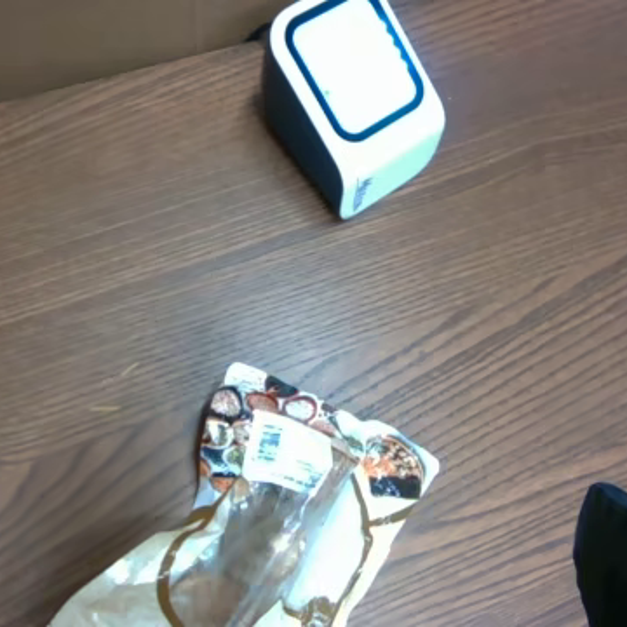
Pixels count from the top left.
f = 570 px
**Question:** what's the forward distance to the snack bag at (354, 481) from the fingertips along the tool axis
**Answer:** 19.9 centimeters.

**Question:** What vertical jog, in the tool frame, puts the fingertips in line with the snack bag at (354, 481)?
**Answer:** Down: 17.5 centimeters.

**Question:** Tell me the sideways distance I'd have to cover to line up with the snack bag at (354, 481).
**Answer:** Right: 5.3 centimeters.

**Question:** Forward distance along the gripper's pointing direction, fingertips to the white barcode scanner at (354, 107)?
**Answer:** 30.2 centimeters.

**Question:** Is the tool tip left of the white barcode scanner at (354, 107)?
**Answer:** Yes.

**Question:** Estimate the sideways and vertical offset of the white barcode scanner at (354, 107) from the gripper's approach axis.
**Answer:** Right: 5.3 centimeters, then up: 3.4 centimeters.

